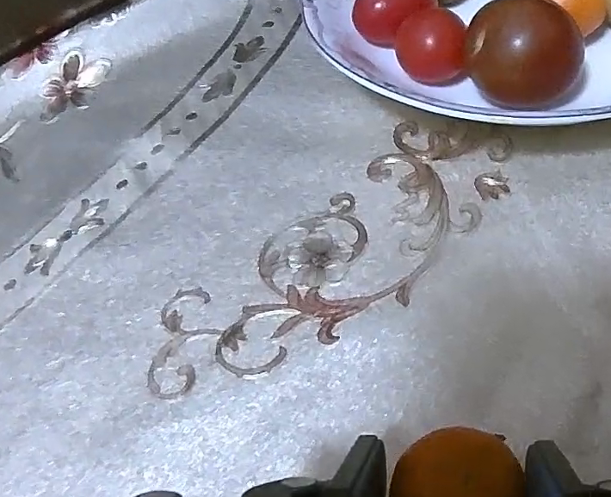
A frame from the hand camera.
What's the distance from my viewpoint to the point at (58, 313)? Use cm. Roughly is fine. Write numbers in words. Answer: Twenty-three centimetres.
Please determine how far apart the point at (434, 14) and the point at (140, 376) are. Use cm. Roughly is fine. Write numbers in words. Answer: Sixteen centimetres.
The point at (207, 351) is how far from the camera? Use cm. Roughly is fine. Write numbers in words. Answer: Twenty centimetres.
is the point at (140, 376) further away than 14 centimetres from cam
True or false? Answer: True.
